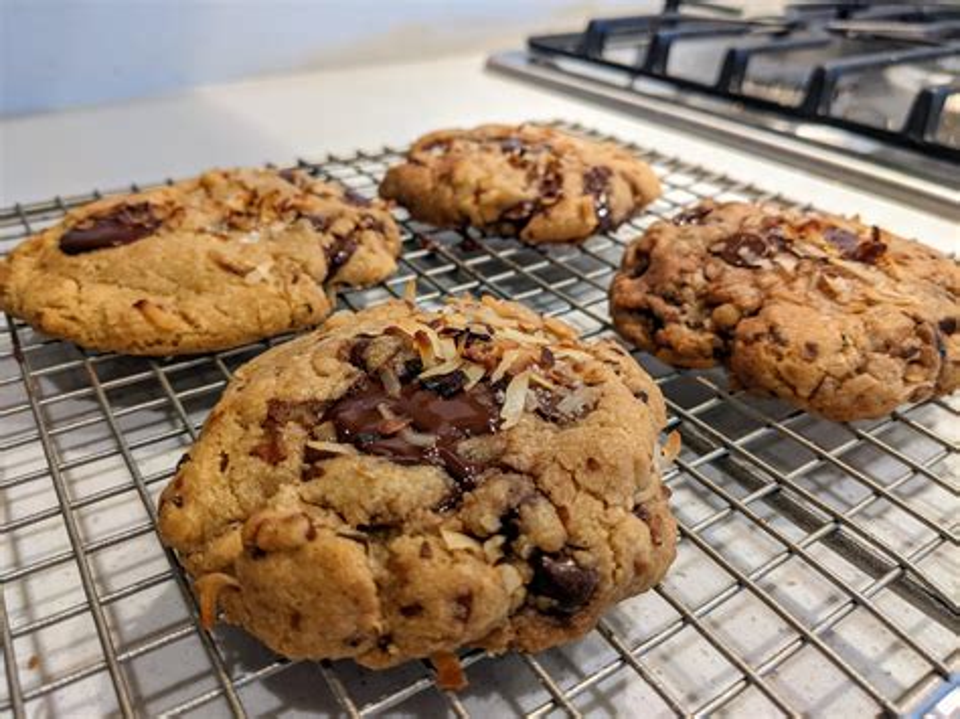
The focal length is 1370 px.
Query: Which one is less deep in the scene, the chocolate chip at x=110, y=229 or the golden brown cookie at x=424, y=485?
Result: the golden brown cookie
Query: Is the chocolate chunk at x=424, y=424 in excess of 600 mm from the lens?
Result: no
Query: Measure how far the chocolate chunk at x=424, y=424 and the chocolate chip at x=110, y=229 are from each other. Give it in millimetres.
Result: 125 mm
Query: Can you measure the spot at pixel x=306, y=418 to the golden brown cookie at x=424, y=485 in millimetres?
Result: 31 mm
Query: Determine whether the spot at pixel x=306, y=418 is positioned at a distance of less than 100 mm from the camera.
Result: no
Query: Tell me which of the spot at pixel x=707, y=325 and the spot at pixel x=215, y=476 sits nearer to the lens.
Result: the spot at pixel x=215, y=476
